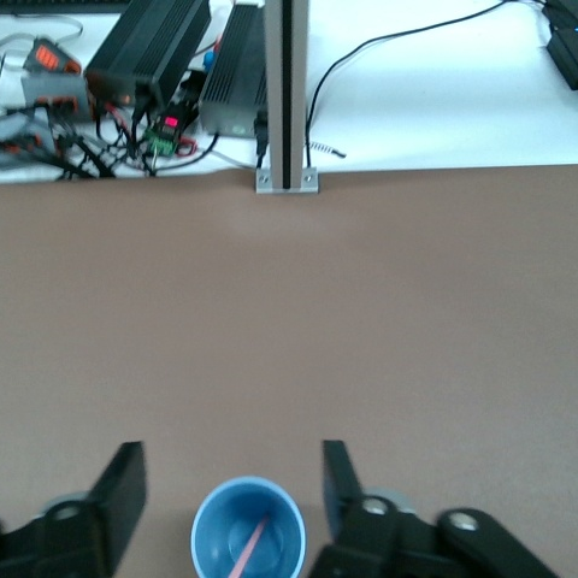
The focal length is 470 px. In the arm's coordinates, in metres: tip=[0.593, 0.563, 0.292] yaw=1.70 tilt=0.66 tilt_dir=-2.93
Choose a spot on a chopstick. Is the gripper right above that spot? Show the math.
Chopstick: pixel (251, 548)
Going straight down, the gripper lands at: (269, 519)
Offset right in the picture ≈ -0.016 m
Offset up in the picture ≈ -0.020 m
Picture right, in the arm's axes = (cos(yaw), sin(yaw)) = (cos(1.70), sin(1.70)) = (-0.129, 0.992)
Picture up, in the arm's axes = (-sin(yaw), cos(yaw)) = (-0.992, -0.129)
Move = offset right * picture right + offset up * picture up = -0.016 * (-0.129, 0.992) + (-0.020) * (-0.992, -0.129) = (0.022, -0.013) m
Goal = tip + move = (0.593, 0.563) + (0.022, -0.013) = (0.615, 0.550) m
Length of the move = sqrt(0.022^2 + (-0.013)^2) = 0.026 m
Lined up (within 0.02 m)? 0.026 >= 0.02, so no
